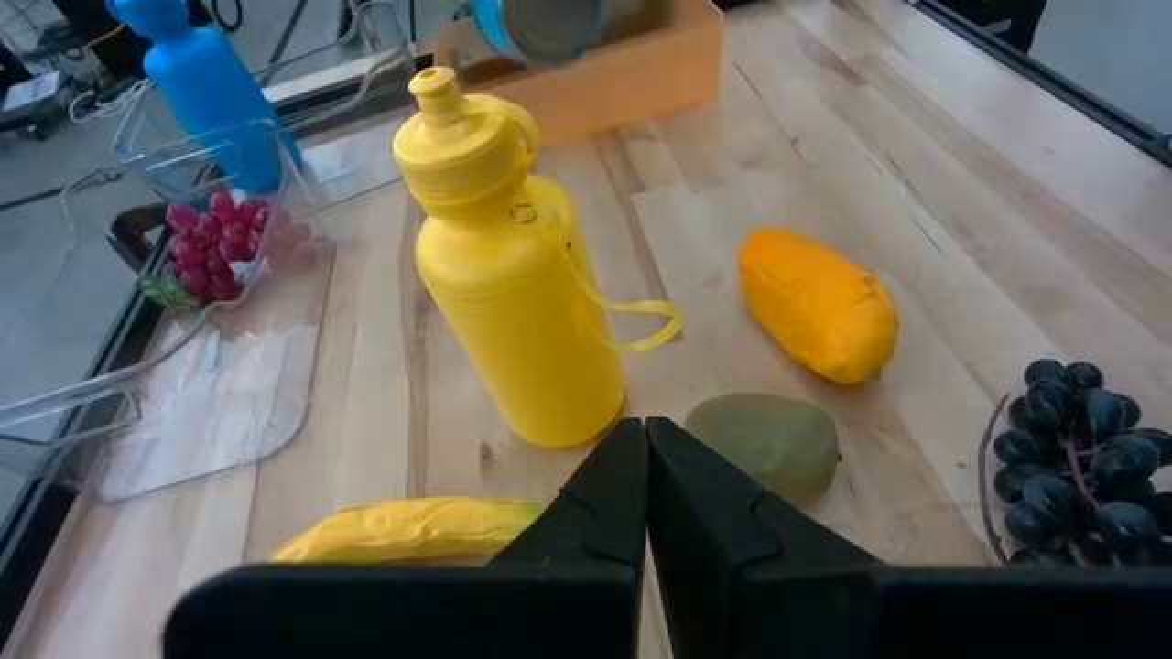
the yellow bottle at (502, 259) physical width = 6.7 cm
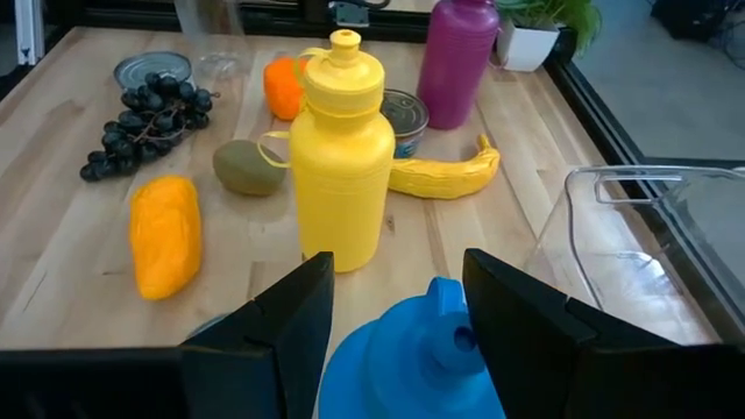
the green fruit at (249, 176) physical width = 6.5 cm
